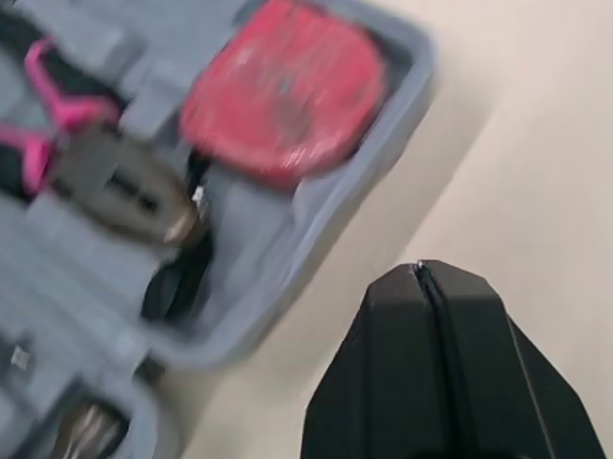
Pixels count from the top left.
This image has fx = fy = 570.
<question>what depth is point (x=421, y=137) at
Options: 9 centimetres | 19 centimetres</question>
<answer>19 centimetres</answer>
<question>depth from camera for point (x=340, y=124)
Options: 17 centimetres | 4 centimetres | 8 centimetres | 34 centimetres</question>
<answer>17 centimetres</answer>
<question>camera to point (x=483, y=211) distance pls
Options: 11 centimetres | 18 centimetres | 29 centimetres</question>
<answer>18 centimetres</answer>
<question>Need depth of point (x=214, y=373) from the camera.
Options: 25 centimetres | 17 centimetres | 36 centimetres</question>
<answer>17 centimetres</answer>
